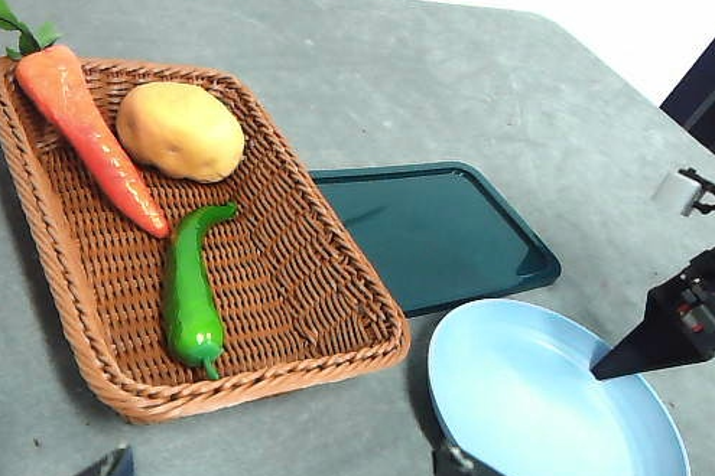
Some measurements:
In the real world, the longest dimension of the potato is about 90 millimetres.
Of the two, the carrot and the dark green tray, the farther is the dark green tray.
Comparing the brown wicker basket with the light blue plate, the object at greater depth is the light blue plate.
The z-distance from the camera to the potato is 443 millimetres.
